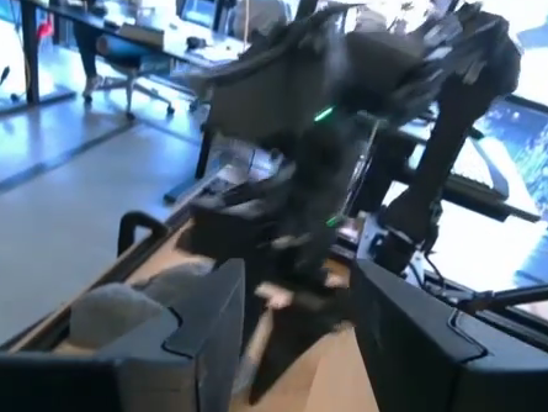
Prompt: What distance is the spot at (208, 300) from the camera at?
Response: 0.083 m

Prompt: what depth is the spot at (182, 48) at
Response: 2.001 m

Prompt: What's the depth of the spot at (285, 301) in this frame?
Response: 0.286 m

Prompt: How far away does the spot at (159, 194) sit from the point where this was shot?
Response: 2.365 m

Prompt: the depth at the spot at (405, 172)?
Response: 1.087 m

Prompt: Work out how far the spot at (429, 374) is from the camera's viewpoint.
Response: 0.069 m

Prompt: What is the Euclidean distance between the spot at (159, 194) and the spot at (285, 301)?
Response: 2.197 m

Prompt: What's the distance to the spot at (423, 236) from the camera position?
Response: 0.670 m

